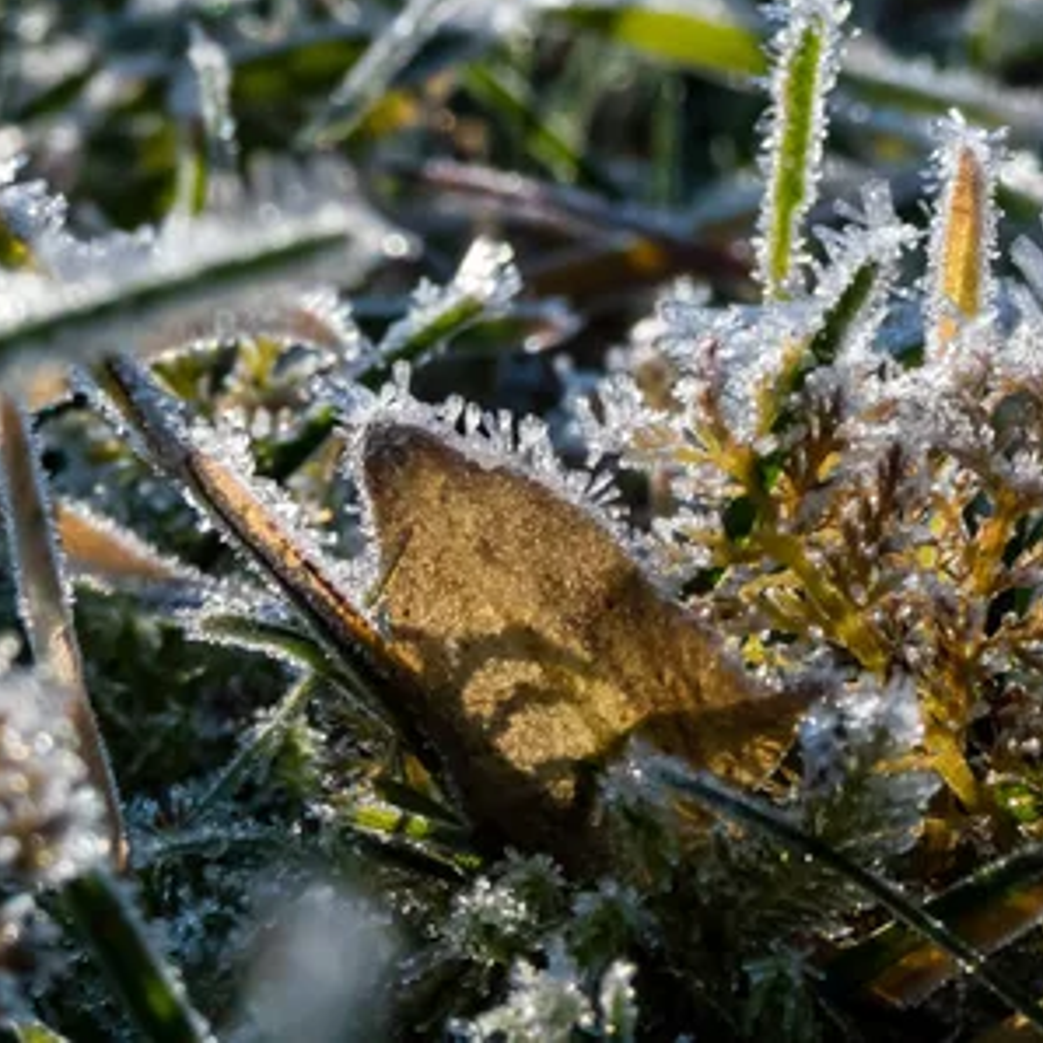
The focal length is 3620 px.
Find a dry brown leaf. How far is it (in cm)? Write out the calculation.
Location: (544, 638)
Opposite edges: (351, 456), (743, 782)
Size in pixels = sqrt((743 - 351)^2 + (782 - 456)^2) = 510 px
Physical size: about 2.9 cm
Distance from the camera = focal length * physical size / size in pixels = 3620 * 2.9 / 510 = 20.6 cm
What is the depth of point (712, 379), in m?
0.20
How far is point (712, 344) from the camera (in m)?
0.20
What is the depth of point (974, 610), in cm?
20.3
